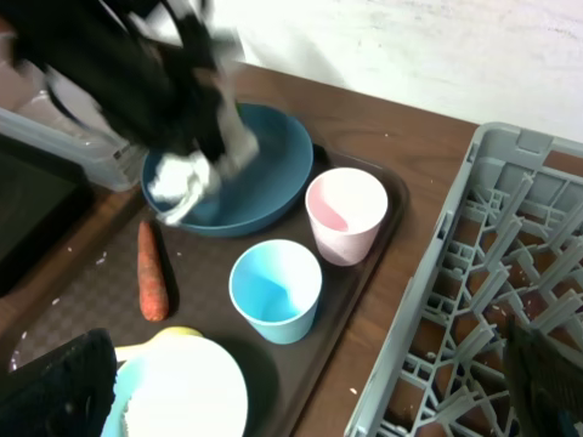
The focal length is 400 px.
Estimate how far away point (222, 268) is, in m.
0.43
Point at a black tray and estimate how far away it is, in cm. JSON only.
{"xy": [4, 194], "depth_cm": 51.4}
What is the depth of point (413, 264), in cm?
41.6
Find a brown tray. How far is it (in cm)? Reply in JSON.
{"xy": [98, 299], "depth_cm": 41.6}
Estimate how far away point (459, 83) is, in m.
0.51
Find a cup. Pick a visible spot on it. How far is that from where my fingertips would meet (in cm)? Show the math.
Where the fingertips would meet: pixel (300, 361), depth ≈ 9.5 cm
Cup: pixel (346, 199), depth ≈ 39.9 cm
Ahead = object depth - fingertip depth = 39.9 - 9.5 = 30.4 cm
Right of the fingertips ≈ 4.6 cm
Down from the fingertips ≈ -5.2 cm
Distance = √(ahead² + right² + down²) = √(30.4² + 4.6² + (-5.2)²) = 31.2 cm
